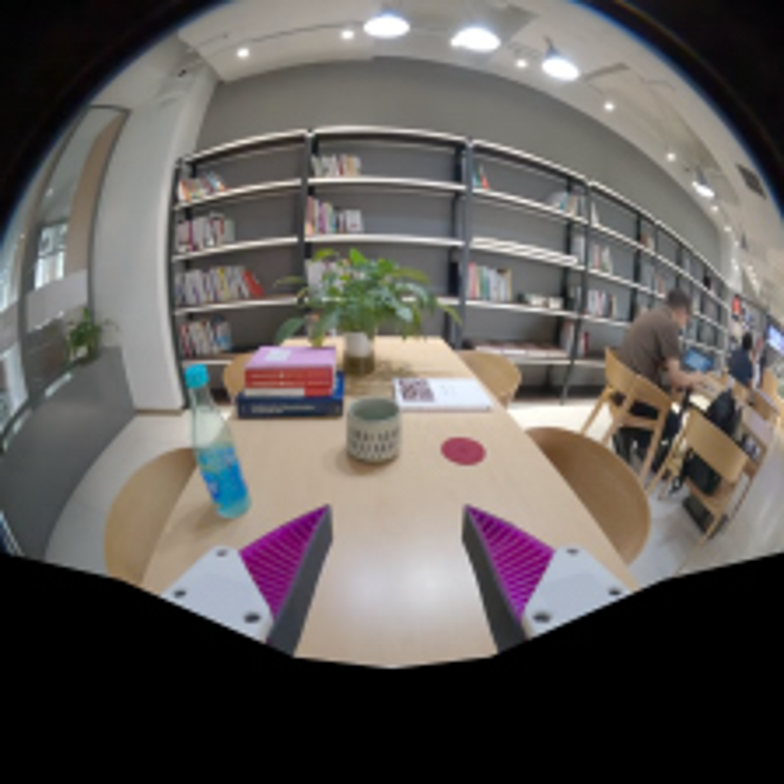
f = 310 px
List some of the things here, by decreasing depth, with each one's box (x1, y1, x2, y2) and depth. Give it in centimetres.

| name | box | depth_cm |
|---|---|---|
| black metal bookshelf | [168, 126, 732, 399] | 197.9 |
| red book | [242, 270, 266, 298] | 193.6 |
| wooden chair | [581, 350, 672, 483] | 131.9 |
| wooden chair | [458, 350, 522, 406] | 117.9 |
| wooden chair | [224, 354, 252, 402] | 100.4 |
| dark blue book | [234, 371, 343, 420] | 64.6 |
| red round coaster | [441, 438, 486, 466] | 58.4 |
| wooden chair | [528, 427, 651, 564] | 53.7 |
| gray patterned cup | [346, 399, 399, 462] | 50.0 |
| blue plastic bottle | [186, 364, 252, 518] | 34.4 |

